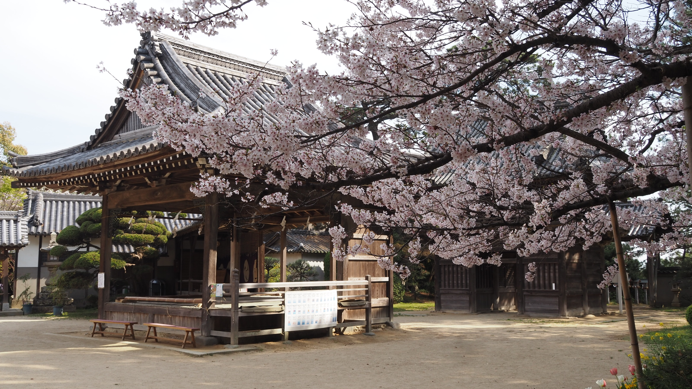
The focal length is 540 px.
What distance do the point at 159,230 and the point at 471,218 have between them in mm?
13564

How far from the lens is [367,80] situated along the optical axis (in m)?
4.18

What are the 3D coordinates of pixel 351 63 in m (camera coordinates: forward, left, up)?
(4.19, -0.04, 1.03)

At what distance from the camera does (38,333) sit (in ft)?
40.7

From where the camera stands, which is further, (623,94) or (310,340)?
(310,340)

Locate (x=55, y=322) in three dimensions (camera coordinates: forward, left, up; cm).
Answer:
(1531, 831, -367)

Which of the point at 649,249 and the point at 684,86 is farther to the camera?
the point at 649,249

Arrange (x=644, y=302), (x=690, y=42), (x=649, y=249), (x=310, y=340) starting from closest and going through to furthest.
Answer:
(x=690, y=42) → (x=649, y=249) → (x=310, y=340) → (x=644, y=302)

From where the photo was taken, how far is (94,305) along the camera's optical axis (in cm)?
1970

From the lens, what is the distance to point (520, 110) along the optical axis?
14.0ft

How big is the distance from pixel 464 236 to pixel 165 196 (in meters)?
6.59

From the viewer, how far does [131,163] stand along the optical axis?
968 centimetres

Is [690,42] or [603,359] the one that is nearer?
[690,42]

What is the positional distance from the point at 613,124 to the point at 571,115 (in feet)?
6.23

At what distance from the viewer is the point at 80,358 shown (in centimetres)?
843

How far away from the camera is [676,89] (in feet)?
15.1

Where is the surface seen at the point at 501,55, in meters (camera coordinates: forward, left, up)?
(3.57, -1.04, 0.93)

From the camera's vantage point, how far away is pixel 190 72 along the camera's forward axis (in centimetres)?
1220

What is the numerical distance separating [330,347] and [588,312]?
10.8m

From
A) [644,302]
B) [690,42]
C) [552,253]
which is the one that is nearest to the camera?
[690,42]

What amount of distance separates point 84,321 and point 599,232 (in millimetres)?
14154

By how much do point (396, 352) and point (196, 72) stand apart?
790cm

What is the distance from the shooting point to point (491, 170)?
6.28 metres
